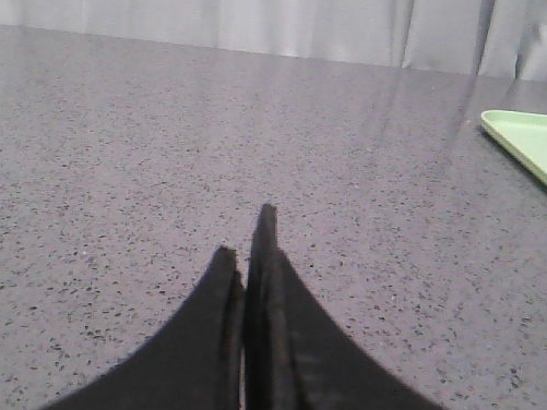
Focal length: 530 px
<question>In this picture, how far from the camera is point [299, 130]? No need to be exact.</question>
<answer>466 millimetres.</answer>
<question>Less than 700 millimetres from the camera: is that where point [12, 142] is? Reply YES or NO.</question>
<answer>YES.</answer>
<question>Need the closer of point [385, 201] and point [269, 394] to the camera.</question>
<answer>Point [269, 394].</answer>
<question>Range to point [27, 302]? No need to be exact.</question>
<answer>231 millimetres.</answer>
